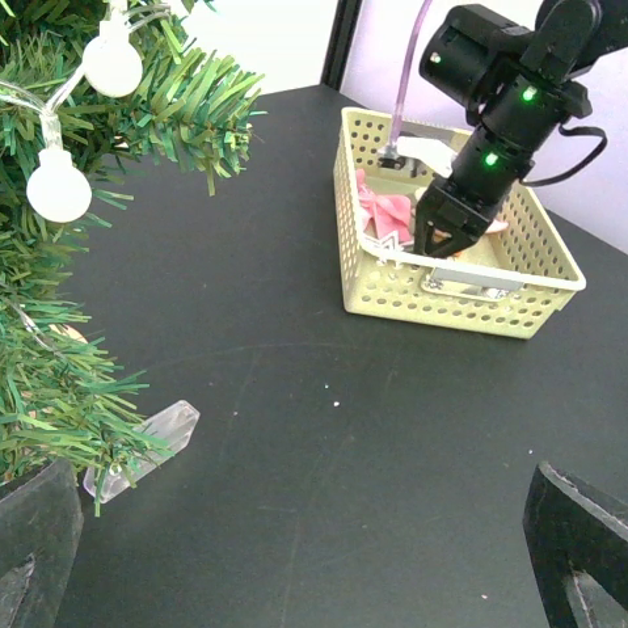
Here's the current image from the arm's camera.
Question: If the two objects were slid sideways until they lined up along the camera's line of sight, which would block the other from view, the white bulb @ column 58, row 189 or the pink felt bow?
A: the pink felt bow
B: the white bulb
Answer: B

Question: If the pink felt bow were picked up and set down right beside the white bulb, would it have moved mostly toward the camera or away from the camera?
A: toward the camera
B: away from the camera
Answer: A

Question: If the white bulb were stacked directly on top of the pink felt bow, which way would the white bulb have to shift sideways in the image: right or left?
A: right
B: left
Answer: A

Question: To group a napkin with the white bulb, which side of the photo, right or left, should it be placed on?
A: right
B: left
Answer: B

